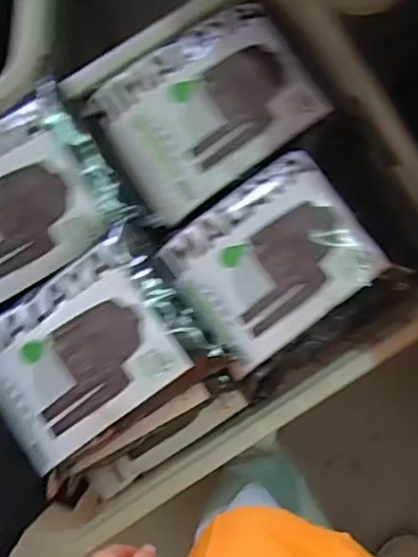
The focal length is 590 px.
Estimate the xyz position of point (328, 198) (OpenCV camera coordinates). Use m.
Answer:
(0.157, -0.104, 0.772)

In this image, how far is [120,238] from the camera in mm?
803

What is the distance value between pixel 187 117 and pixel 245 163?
0.099m

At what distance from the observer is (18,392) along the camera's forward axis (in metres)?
0.766

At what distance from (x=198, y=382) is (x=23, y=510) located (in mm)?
270

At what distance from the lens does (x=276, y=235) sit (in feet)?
2.557

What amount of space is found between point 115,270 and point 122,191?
0.146 metres

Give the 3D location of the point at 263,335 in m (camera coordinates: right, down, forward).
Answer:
(0.073, 0.076, 0.773)

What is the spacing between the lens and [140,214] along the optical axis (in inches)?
34.50

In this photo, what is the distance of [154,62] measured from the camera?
33.73 inches

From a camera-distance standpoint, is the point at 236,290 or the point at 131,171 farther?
the point at 131,171

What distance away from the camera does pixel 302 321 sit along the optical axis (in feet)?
2.499

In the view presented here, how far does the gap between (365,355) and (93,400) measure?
0.385 metres

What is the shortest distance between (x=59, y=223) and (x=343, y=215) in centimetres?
37.4

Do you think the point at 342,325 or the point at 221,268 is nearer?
the point at 221,268

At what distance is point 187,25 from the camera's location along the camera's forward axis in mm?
874

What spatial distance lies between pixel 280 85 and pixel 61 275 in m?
0.394

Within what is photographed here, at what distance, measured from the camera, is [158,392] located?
75.4 centimetres

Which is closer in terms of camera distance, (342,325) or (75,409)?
(75,409)

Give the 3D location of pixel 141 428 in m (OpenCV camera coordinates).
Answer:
(-0.093, 0.209, 0.809)

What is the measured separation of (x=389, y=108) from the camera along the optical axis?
2.858 ft
